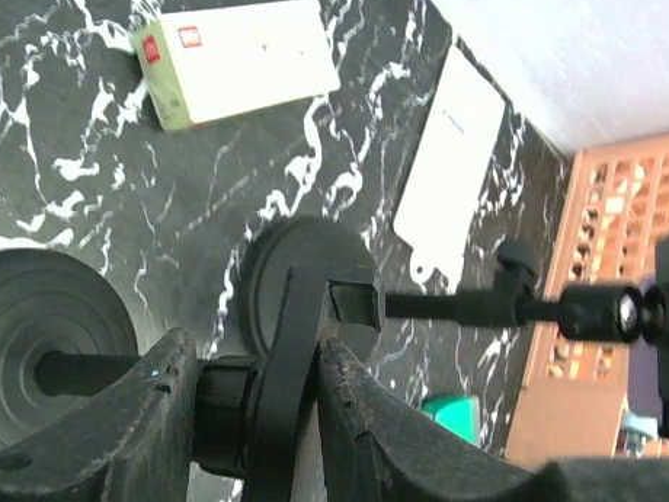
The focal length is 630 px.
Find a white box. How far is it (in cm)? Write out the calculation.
Location: (233, 58)
Endpoints: (222, 9), (248, 110)
Size in the image = √((248 − 222)² + (110 − 9)²) = 104 px
True size ≈ 5.5 cm
Distance = focal length × true size / size in the image = 630 × 5.5 / 104 = 33.3 cm
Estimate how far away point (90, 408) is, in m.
0.10
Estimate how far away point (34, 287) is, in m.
0.29
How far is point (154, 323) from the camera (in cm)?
34.4
